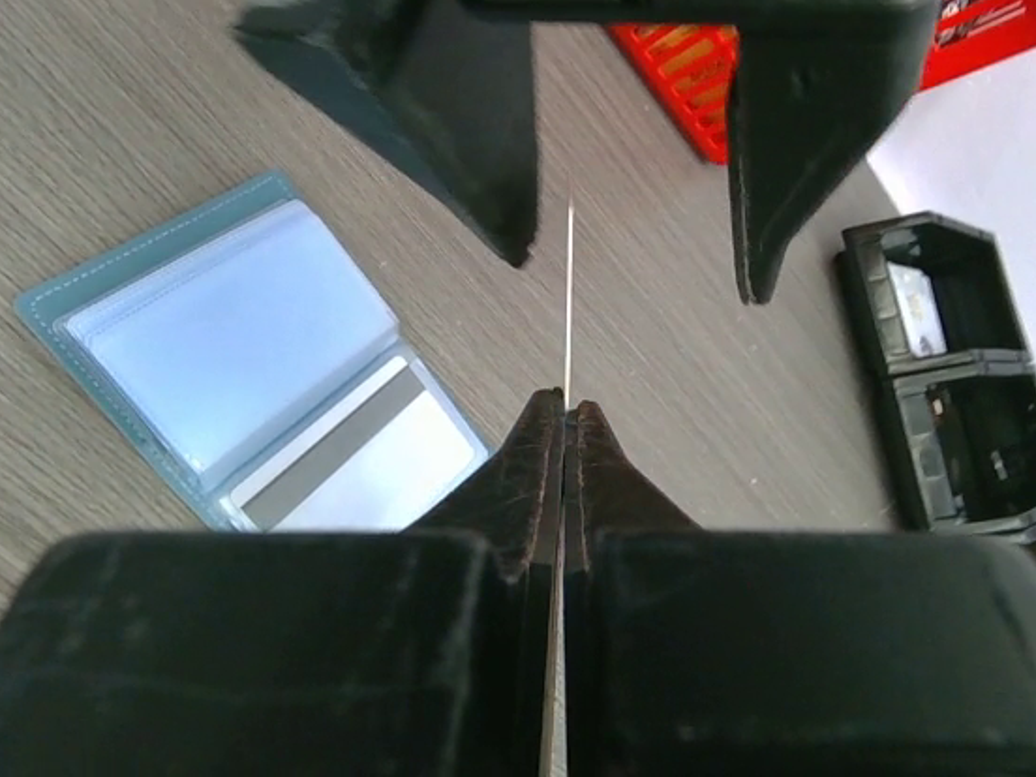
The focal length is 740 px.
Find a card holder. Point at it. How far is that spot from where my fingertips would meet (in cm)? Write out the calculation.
Where the fingertips would meet: at (563, 414), depth ≈ 14.9 cm
Card holder: at (229, 335), depth ≈ 25.3 cm
Ahead = object depth - fingertip depth = 25.3 - 14.9 = 10.4 cm
Right of the fingertips ≈ -11.8 cm
Down from the fingertips ≈ -1.5 cm
Distance = √(ahead² + right² + down²) = √(10.4² + (-11.8)² + (-1.5)²) = 15.8 cm
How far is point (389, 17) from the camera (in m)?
0.12
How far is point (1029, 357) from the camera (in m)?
0.62
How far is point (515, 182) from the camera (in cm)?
16.4
